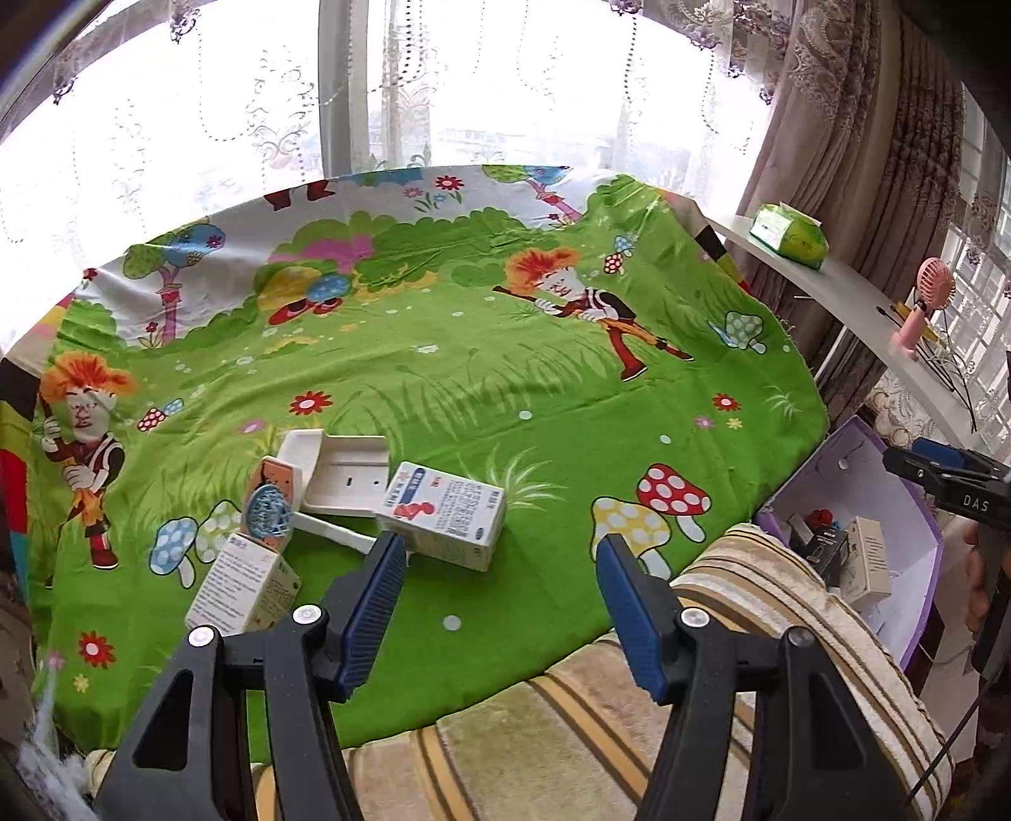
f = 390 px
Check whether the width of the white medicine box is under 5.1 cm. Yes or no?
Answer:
no
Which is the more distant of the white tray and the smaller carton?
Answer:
the white tray
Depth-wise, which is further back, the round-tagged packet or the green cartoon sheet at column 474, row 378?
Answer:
the green cartoon sheet
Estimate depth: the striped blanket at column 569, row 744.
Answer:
approximately 11.9 cm
